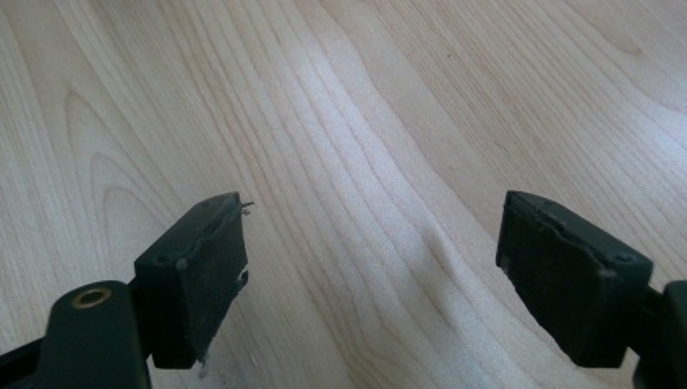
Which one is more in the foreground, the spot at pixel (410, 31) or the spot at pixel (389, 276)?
The spot at pixel (389, 276)
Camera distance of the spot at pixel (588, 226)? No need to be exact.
7 cm
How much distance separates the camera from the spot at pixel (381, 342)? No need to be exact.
13 cm
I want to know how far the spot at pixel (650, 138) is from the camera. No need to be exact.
15 cm
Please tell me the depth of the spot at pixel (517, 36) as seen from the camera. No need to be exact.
16 cm
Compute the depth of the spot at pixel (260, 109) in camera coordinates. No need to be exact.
15 cm
